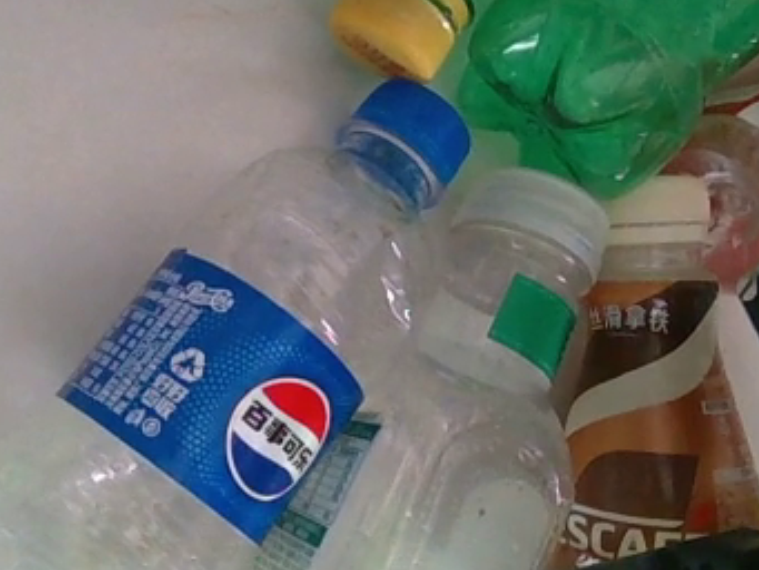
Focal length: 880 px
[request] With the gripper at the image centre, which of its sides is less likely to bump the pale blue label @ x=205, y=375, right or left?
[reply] right
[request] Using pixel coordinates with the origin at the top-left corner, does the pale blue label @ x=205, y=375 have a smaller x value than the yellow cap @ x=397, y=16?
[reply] yes
